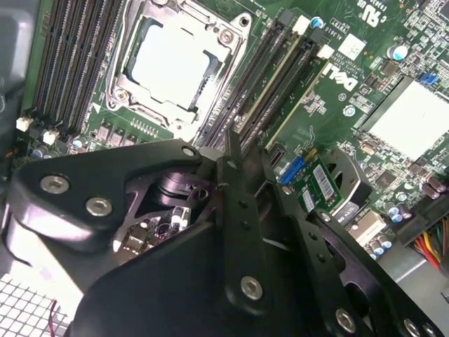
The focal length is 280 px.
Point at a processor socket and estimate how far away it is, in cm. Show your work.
Location: (178, 54)
Edge pixels: (118, 46), (227, 80)
Size in the image = √((227 - 118)² + (80 - 46)²) = 114 px
Physical size ≈ 7.5 cm
Distance = focal length × physical size / size in the image = 280 × 7.5 / 114 = 18.4 cm
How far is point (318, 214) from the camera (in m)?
0.122
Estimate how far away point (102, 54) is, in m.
0.186
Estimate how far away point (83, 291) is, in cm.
6.1
